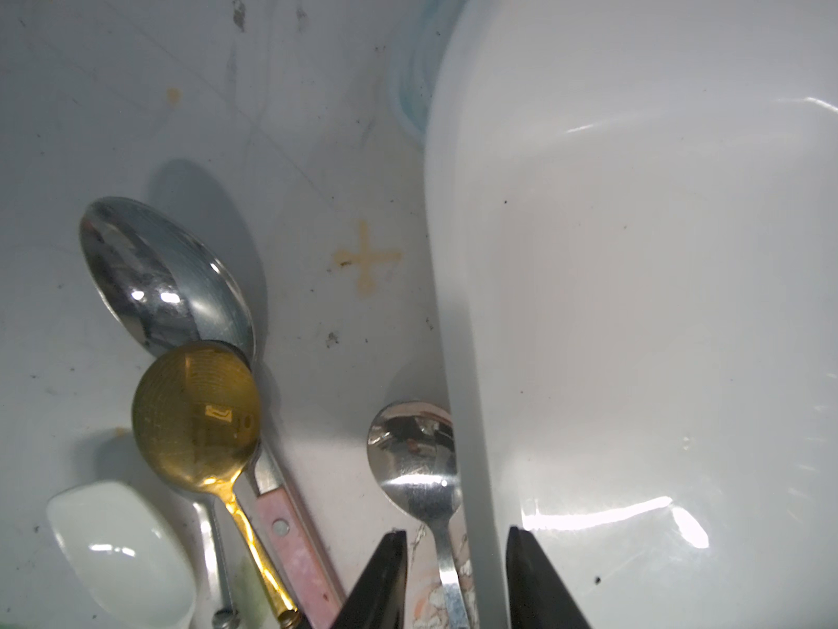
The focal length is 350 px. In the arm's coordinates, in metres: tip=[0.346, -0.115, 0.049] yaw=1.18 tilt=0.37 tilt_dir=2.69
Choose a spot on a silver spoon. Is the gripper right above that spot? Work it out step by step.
Silver spoon: pixel (410, 440)
Where the gripper would land: (458, 488)
Error right in the image ~ -0.014 m
Error up in the image ~ 0.017 m
Image right, in the arm's axes = (cos(yaw), sin(yaw)) = (cos(1.18), sin(1.18)) = (0.381, 0.925)
Image up, in the arm's axes = (-sin(yaw), cos(yaw)) = (-0.925, 0.381)
Move = error right * image right + error up * image up = -0.014 * (0.381, 0.925) + 0.017 * (-0.925, 0.381) = (-0.021, -0.006) m
New position = tip + move = (0.346, -0.115) + (-0.021, -0.006) = (0.325, -0.121) m
Distance to move = sqrt((-0.021)**2 + (-0.006)**2) = 0.022 m
Lined up (within 0.02 m)? 0.022 >= 0.02, so no
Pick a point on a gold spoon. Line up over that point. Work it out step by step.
Gold spoon: pixel (197, 404)
Where the gripper would land: (458, 488)
Error right in the image ~ -0.085 m
Error up in the image ~ 0.025 m
Image right, in the arm's axes = (cos(yaw), sin(yaw)) = (cos(1.18), sin(1.18)) = (0.381, 0.925)
Image up, in the arm's axes = (-sin(yaw), cos(yaw)) = (-0.925, 0.381)
Move = error right * image right + error up * image up = -0.085 * (0.381, 0.925) + 0.025 * (-0.925, 0.381) = (-0.056, -0.069) m
New position = tip + move = (0.346, -0.115) + (-0.056, -0.069) = (0.290, -0.184) m
Distance to move = sqrt((-0.056)**2 + (-0.069)**2) = 0.089 m
Lined up already (within 0.02 m)? 0.089 >= 0.02, so no
